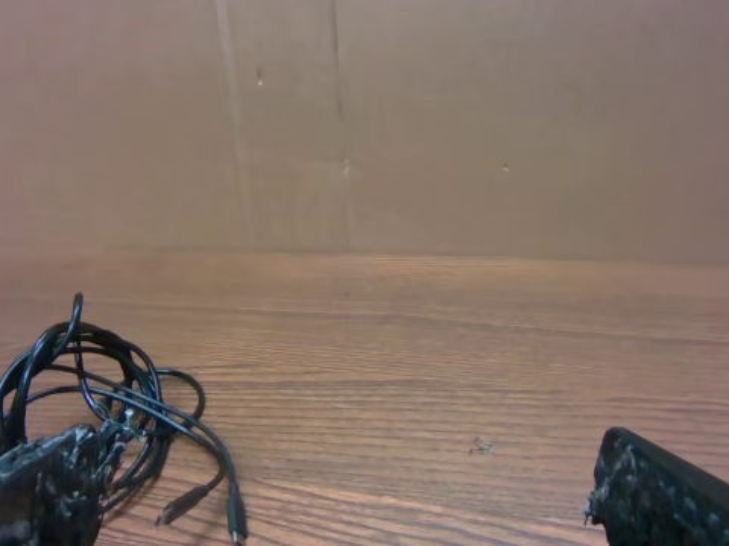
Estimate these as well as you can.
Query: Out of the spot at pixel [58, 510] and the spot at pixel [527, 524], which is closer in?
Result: the spot at pixel [58, 510]
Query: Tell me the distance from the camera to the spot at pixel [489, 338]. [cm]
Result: around 45.6 centimetres
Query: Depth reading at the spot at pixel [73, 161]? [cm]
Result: around 68.8 centimetres
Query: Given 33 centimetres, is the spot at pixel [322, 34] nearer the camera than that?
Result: no
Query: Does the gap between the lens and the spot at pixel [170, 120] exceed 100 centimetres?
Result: no
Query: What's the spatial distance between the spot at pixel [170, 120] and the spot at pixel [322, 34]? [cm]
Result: around 23.1 centimetres
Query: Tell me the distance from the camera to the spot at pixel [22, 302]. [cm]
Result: around 58.1 centimetres
